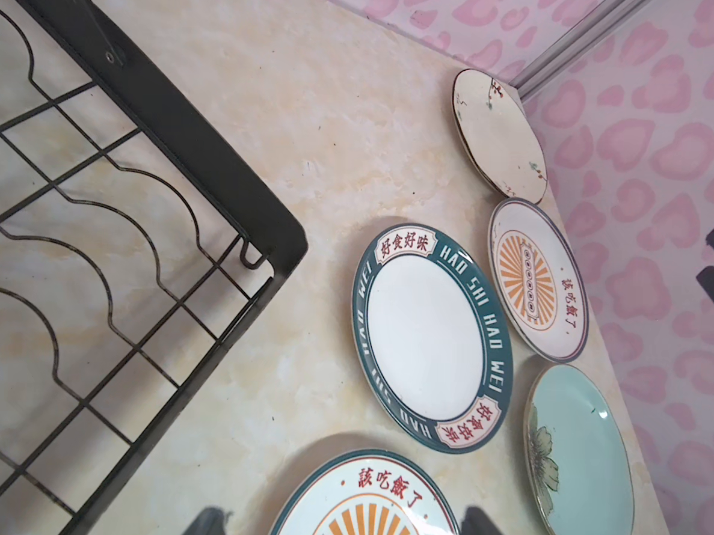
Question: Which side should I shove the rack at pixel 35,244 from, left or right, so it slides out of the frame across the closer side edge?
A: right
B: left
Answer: A

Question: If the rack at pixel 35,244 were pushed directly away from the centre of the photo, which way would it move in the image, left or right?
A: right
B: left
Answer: B

